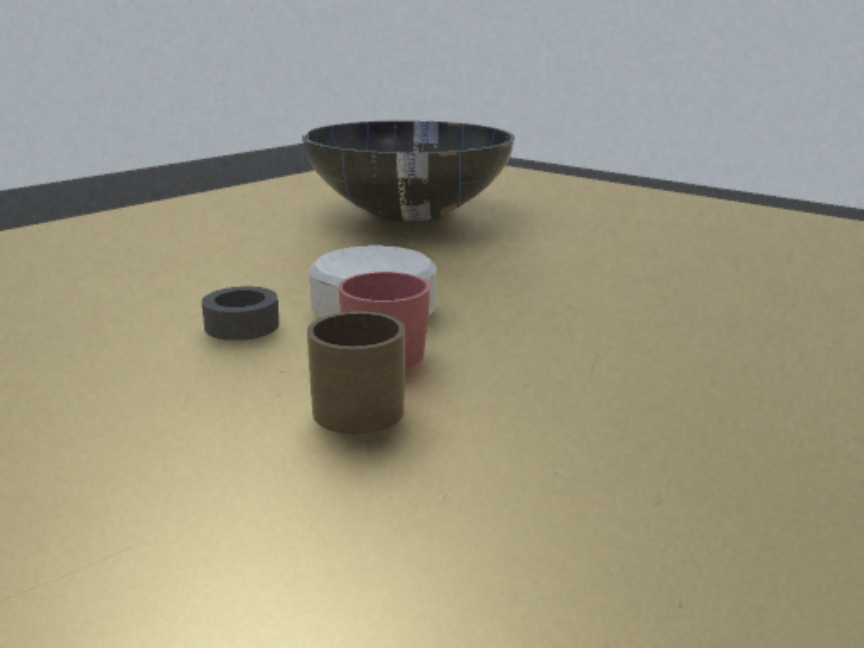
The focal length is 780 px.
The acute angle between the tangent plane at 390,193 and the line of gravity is 41 deg.
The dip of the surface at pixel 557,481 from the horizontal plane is 0 deg.
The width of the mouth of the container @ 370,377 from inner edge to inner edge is 4.3 cm.
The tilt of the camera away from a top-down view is 68 deg.
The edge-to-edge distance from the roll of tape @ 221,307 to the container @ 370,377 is 9.5 cm.
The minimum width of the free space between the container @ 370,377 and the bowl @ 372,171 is 29.8 cm.
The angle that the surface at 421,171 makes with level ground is 71 deg.
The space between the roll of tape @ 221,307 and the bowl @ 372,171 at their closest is 20.4 cm.
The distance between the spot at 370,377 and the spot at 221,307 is 15.7 cm.
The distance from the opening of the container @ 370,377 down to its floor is 3.8 cm.
